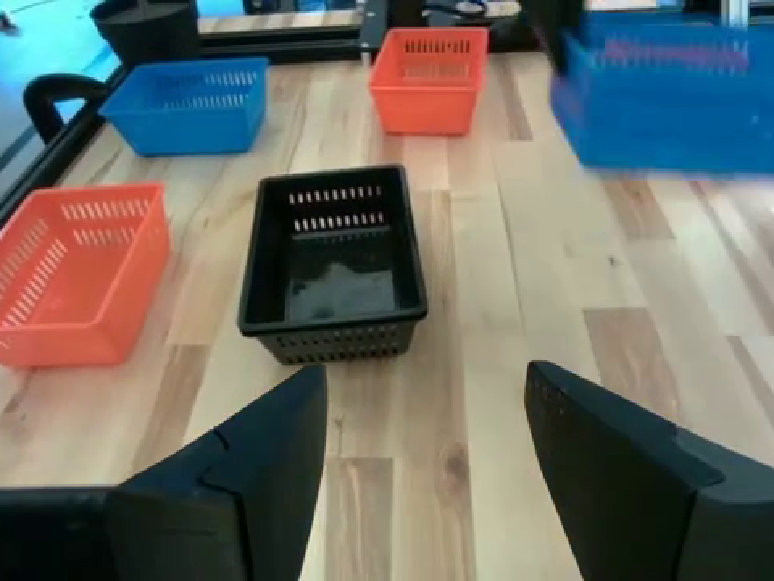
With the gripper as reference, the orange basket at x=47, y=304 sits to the left.
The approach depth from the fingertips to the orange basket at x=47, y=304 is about 11.1 inches.
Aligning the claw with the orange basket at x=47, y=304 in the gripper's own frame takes 10.6 inches left and 3.5 inches down.
